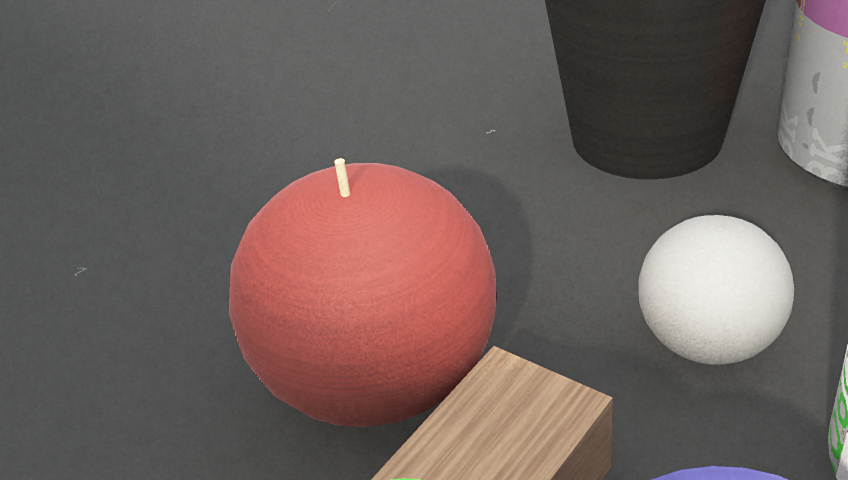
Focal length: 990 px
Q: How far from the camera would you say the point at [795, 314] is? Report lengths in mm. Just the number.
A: 304
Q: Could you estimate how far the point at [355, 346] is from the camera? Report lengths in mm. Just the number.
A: 244
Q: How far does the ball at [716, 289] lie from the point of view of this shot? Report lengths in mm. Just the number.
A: 264
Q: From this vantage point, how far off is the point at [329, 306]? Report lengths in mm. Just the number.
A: 243
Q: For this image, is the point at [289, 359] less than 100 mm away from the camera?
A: No.
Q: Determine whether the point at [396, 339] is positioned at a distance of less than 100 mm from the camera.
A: No.
